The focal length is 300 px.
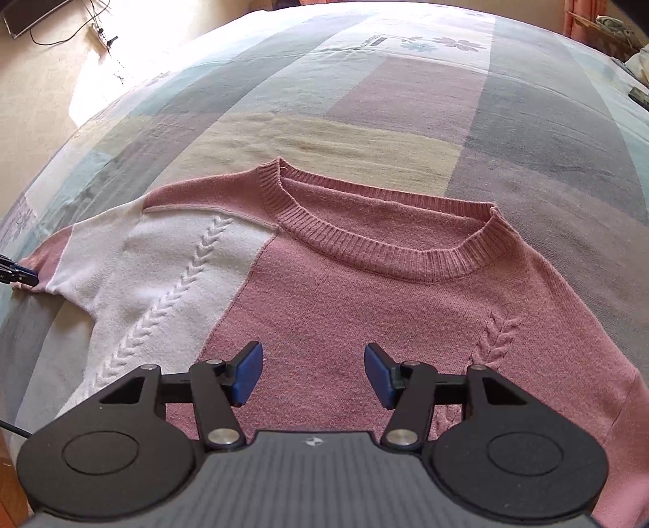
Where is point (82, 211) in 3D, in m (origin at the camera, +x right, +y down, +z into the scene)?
(-0.396, -0.116, 0.393)

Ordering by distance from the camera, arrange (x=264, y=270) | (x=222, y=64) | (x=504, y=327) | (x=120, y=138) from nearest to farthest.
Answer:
(x=504, y=327) → (x=264, y=270) → (x=120, y=138) → (x=222, y=64)

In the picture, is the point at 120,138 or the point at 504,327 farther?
the point at 120,138

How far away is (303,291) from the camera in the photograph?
227 mm

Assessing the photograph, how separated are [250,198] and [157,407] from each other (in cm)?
25.0

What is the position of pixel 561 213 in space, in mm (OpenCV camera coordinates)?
(222, -60, 200)

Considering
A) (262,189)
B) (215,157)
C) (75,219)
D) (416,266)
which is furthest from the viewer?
(75,219)

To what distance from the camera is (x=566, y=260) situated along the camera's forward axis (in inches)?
7.14

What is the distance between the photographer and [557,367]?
0.486 feet

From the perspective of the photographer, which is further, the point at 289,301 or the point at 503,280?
the point at 289,301

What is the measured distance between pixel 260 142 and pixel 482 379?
1.139ft

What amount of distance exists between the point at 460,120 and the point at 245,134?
269mm

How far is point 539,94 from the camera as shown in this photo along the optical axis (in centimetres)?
29.6

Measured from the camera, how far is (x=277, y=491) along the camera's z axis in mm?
41

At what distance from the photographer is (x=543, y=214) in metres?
0.204

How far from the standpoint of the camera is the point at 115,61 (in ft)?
3.635

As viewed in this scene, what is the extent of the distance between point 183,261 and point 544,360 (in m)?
0.313

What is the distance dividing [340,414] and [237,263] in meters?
0.153

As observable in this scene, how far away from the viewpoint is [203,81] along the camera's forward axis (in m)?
0.533

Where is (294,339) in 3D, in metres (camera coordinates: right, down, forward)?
(-0.014, 0.042, 0.208)

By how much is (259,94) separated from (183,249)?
0.983 ft

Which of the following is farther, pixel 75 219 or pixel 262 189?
pixel 75 219

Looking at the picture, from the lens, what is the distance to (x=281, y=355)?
8.04 inches
